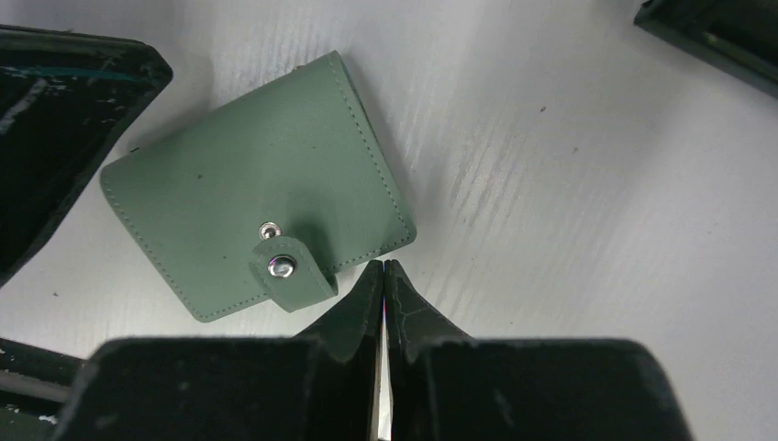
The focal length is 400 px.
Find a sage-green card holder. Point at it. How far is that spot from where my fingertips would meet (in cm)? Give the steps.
Where the fingertips would meet: at (382, 266), depth ≈ 15.0 cm
Sage-green card holder: at (257, 188), depth ≈ 14.8 cm
Forward = object depth - fingertip depth = 14.8 - 15.0 = -0.2 cm
Right of the fingertips ≈ -4.7 cm
Down from the fingertips ≈ -2.9 cm
Total distance = sqrt(forward^2 + right^2 + down^2) = sqrt((-0.2)^2 + (-4.7)^2 + (-2.9)^2) = 5.5 cm
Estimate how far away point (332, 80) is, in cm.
13.5
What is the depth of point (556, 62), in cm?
14.5
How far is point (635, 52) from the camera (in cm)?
14.3
